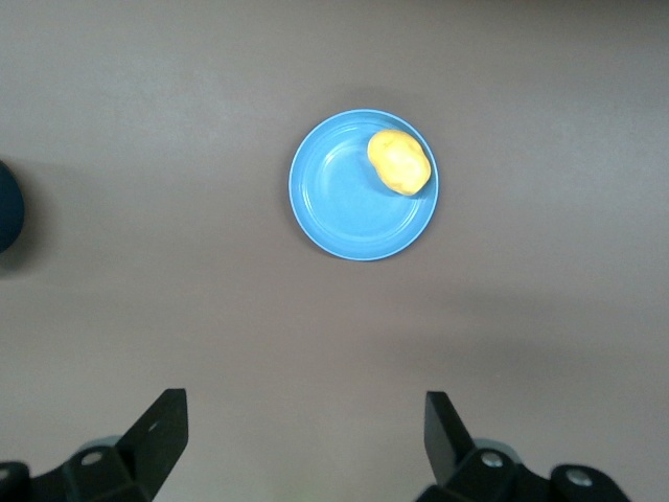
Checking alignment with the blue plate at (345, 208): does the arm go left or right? right
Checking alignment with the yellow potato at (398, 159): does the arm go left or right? right
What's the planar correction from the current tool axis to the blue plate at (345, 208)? right 2.6 cm, up 7.4 cm
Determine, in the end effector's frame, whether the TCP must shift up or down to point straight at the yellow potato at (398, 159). up
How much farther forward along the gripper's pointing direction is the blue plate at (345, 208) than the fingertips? approx. 40.7 cm
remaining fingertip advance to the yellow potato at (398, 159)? approx. 36.0 cm
